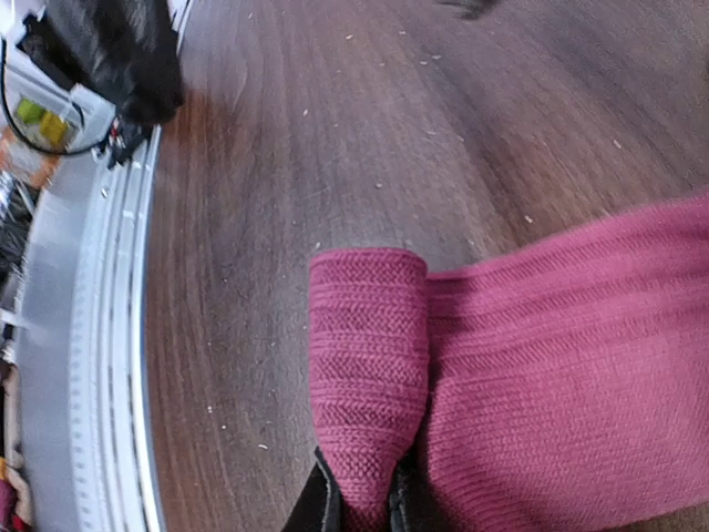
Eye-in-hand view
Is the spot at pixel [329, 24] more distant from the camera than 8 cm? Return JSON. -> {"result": true}
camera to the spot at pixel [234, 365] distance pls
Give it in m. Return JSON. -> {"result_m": 0.139}
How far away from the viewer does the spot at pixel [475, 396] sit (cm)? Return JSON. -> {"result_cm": 8.0}
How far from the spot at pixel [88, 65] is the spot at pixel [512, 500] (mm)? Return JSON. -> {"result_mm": 116}
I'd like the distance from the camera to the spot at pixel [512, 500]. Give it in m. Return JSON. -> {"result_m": 0.068}
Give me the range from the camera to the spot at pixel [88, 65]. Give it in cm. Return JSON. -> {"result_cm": 4.1}
